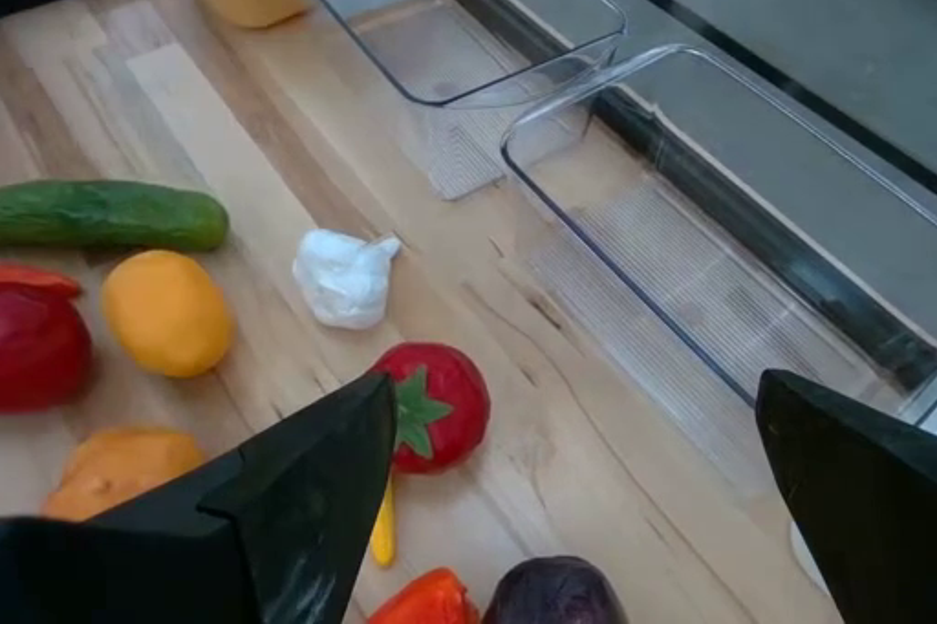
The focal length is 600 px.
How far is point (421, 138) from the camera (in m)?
0.447
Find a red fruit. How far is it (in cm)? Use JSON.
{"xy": [440, 392], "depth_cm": 27.9}
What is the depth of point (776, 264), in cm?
39.7
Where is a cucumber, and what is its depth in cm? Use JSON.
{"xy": [43, 213], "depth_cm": 35.3}
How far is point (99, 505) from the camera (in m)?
0.250
